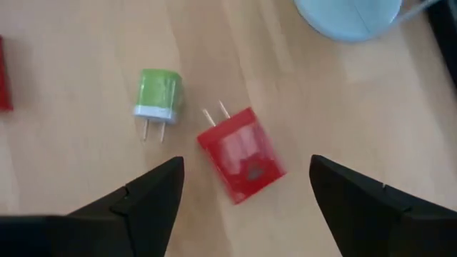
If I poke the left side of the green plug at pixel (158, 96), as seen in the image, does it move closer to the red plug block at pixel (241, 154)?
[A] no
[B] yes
B
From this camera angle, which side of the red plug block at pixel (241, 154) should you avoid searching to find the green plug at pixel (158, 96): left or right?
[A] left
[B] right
B
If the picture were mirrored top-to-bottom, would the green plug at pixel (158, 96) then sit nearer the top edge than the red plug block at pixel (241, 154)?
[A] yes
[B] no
B
